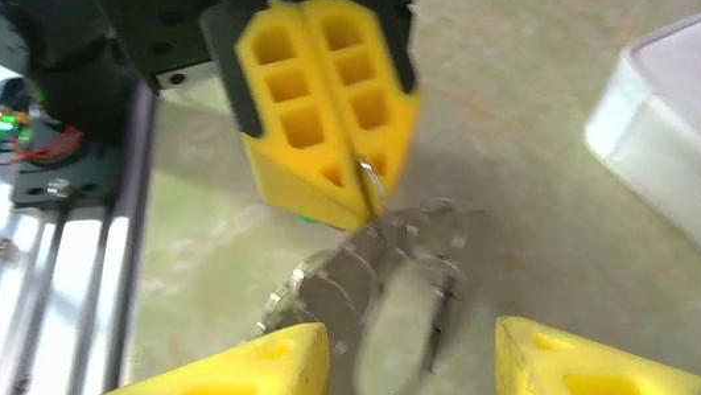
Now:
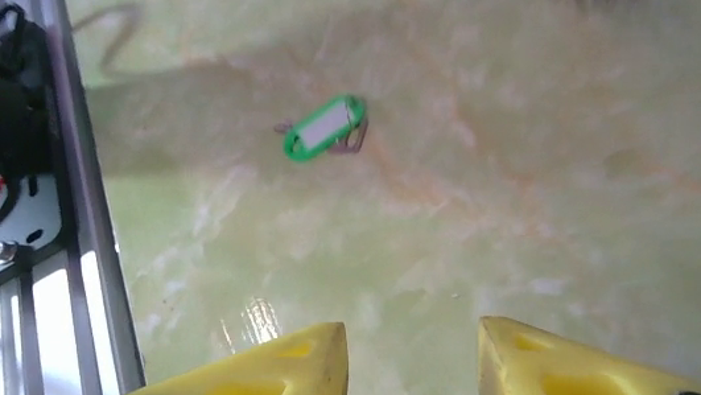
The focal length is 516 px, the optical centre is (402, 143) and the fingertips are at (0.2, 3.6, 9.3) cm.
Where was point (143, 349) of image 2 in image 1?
[141, 301]
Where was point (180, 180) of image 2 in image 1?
[211, 195]
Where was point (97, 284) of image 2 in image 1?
[121, 242]
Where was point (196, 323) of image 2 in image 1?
[190, 296]
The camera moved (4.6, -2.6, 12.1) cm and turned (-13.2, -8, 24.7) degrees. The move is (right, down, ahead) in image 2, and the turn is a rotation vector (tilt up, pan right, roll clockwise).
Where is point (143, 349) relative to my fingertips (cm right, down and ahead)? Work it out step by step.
Same point in image 1: (141, 301)
Lens distortion: small
Corrected for the turn = (141, 301) rotated by (13.2, 8, -24.7) degrees = (292, 245)
Parallax in x = 292 - 143 = 149 px
Pixels from centre = 292 - 402 = -110 px
Depth = (focal length · move right - pixels from centre · move ahead) / parallax = (516 · 4.6 - (-110) · 12.1) / 149 = (2373.6 - (-1331)) / 149 = 3704.6 / 149 = 24.9 cm
Right of the camera ≈ -12.7 cm
Down from the camera ≈ 10.0 cm
Offset = (right, down, depth) - fingertips = (-12.7, 10.0, 24.9) - (0.2, 3.6, 9.3) = (-12.9, 6.4, 15.6) cm
Between the fingers? no
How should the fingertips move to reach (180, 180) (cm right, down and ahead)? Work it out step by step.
Same point in image 1: (211, 195)
Lens distortion: small
Corrected for the turn = (211, 195) rotated by (13.2, 8, -24.7) degrees = (302, 136)
Parallax in x = 302 - 180 = 122 px
Pixels from centre = 302 - 402 = -100 px
Depth = (focal length · move right - pixels from centre · move ahead) / parallax = (516 · 4.6 - (-100) · 12.1) / 122 = (2373.6 - (-1210)) / 122 = 3583.6 / 122 = 29.4 cm
Right of the camera = (x - centre x) · depth / focal length = (180 - 402) · 29.4 / 516 = -12.6 cm
Down from the camera = (y - centre y) · depth / focal length = (180 - 143) · 29.4 / 516 = 2.1 cm
Offset = (right, down, depth) - fingertips = (-12.6, 2.1, 29.4) - (0.2, 3.6, 9.3) = (-12.8, -1.5, 20.1) cm
Between the fingers? no
